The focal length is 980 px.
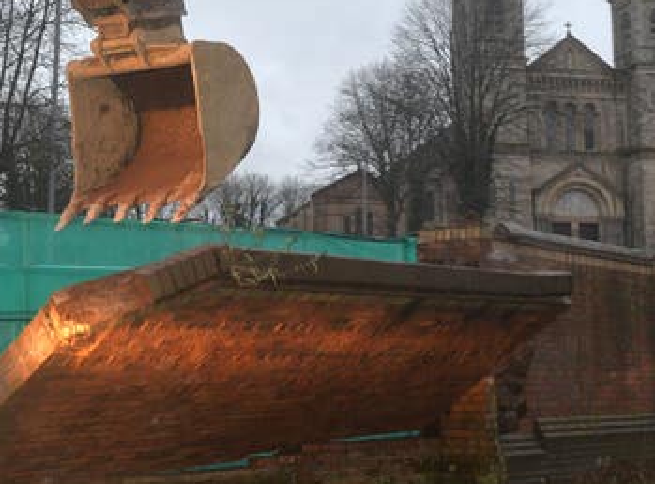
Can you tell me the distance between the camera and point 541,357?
39.6ft

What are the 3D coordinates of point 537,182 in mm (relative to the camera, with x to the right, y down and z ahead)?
(12332, -3478, 56953)

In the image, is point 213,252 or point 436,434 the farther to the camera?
point 436,434

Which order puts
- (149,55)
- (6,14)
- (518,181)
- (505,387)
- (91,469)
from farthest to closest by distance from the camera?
(518,181) > (6,14) > (505,387) > (91,469) > (149,55)

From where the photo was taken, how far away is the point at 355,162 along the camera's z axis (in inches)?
1995

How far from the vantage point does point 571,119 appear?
60040 millimetres

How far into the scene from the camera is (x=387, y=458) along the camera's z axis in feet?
35.1

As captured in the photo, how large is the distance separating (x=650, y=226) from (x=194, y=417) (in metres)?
53.3

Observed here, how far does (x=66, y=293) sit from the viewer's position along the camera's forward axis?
6.54 metres

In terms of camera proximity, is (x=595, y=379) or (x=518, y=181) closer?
(x=595, y=379)

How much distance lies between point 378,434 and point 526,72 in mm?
48621

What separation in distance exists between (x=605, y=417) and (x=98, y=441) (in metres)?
7.65

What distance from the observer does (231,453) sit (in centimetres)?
908

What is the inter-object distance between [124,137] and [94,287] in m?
1.08

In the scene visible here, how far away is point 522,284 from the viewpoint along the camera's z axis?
30.6 ft

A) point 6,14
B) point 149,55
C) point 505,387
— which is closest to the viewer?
point 149,55

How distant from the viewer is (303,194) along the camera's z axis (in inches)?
3096

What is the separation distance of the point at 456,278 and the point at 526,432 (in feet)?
13.9

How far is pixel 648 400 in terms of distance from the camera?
13708 millimetres

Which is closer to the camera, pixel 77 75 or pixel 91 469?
pixel 77 75

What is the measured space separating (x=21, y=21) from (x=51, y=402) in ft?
72.2

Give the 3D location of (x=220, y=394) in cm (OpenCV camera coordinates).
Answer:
(-84, 122, 791)

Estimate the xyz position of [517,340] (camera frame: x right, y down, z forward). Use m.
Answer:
(2.01, 1.05, 10.29)
